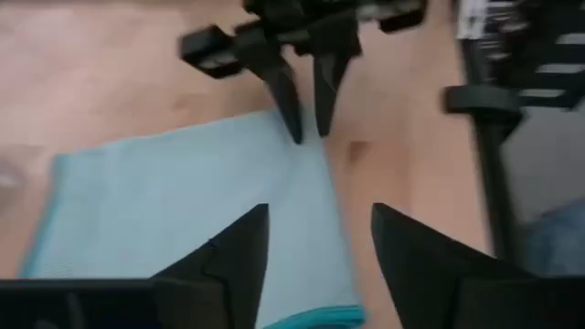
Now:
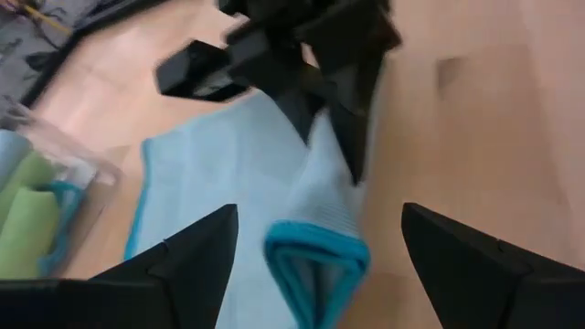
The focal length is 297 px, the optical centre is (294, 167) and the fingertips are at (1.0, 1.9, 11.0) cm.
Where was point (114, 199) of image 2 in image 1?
[15, 205]
